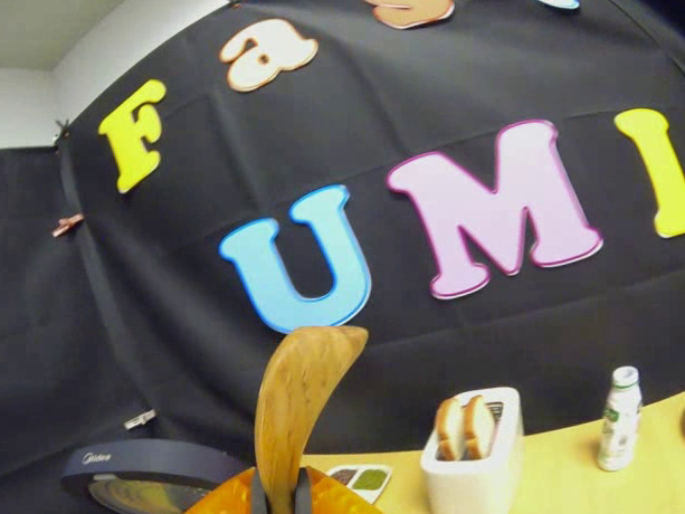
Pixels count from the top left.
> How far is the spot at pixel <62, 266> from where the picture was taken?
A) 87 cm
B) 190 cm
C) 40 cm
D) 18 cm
A
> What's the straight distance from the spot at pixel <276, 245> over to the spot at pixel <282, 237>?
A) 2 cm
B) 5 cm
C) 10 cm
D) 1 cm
A
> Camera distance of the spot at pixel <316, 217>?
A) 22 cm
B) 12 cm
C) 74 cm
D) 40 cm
C
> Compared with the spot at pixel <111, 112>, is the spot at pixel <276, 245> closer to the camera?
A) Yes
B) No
A
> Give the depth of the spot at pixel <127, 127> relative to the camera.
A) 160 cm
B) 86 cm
B
